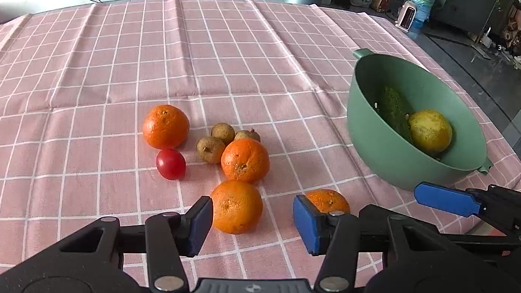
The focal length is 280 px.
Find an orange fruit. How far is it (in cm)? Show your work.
Position in the image: (237, 200)
Edges: (234, 180), (239, 233)
Span in pixels = sqrt((239 - 234)^2 + (233 - 180)^2) = 53 px
Physical span ≈ 4.2 cm
Distance from the camera = focal length * physical span / span in pixels = 280 * 4.2 / 53 = 22.2 cm
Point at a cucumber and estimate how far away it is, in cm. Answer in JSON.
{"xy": [392, 108], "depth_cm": 32.6}
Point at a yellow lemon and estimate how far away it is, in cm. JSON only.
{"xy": [430, 129], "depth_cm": 30.2}
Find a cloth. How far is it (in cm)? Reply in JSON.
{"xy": [53, 96], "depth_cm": 29.0}
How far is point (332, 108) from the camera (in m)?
0.367
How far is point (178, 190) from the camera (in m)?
0.247
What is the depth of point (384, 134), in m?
0.243
